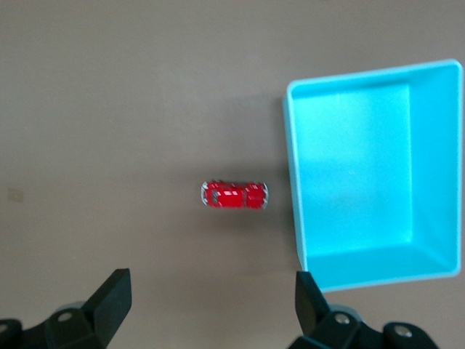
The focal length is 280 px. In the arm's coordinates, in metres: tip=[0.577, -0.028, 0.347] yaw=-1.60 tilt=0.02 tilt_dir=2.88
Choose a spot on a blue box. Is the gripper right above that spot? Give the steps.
Blue box: pixel (373, 137)
Going straight down, the gripper lands at: (227, 183)
Error right in the picture ~ 0.261 m
Error up in the picture ~ 0.078 m
Picture right, in the arm's axes = (cos(yaw), sin(yaw)) = (cos(-1.60), sin(-1.60)) = (-0.029, -1.000)
Picture up, in the arm's axes = (-sin(yaw), cos(yaw)) = (1.000, -0.029)
Move = error right * picture right + error up * picture up = 0.261 * (-0.029, -1.000) + 0.078 * (1.000, -0.029) = (0.070, -0.263) m
Goal = tip + move = (0.577, -0.028) + (0.070, -0.263) = (0.647, -0.291) m
Length of the move = sqrt(0.070**2 + (-0.263)**2) = 0.272 m
Lined up (within 0.02 m)? 0.272 >= 0.02, so no
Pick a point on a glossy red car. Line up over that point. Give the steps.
Glossy red car: pixel (219, 193)
Going straight down, the gripper lands at: (227, 183)
Error right in the picture ~ -0.014 m
Error up in the picture ~ -0.012 m
Picture right, in the arm's axes = (cos(yaw), sin(yaw)) = (cos(-1.60), sin(-1.60)) = (-0.029, -1.000)
Picture up, in the arm's axes = (-sin(yaw), cos(yaw)) = (1.000, -0.029)
Move = error right * picture right + error up * picture up = -0.014 * (-0.029, -1.000) + (-0.012) * (1.000, -0.029) = (-0.012, 0.014) m
Goal = tip + move = (0.577, -0.028) + (-0.012, 0.014) = (0.565, -0.014) m
Length of the move = sqrt((-0.012)**2 + 0.014**2) = 0.018 m
Lined up before moving (within 0.02 m)? 0.018 < 0.02, so yes
